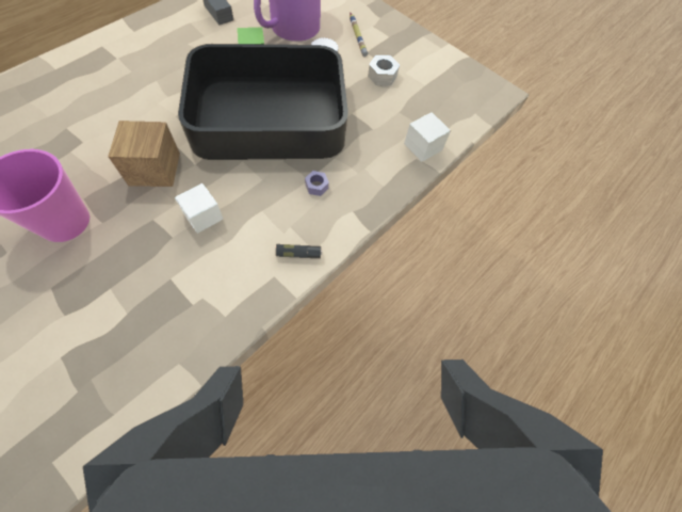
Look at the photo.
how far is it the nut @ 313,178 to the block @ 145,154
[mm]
About 189 mm
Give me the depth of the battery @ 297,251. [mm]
About 430 mm
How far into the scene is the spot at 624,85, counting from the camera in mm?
About 1580 mm
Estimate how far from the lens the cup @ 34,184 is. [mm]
About 417 mm
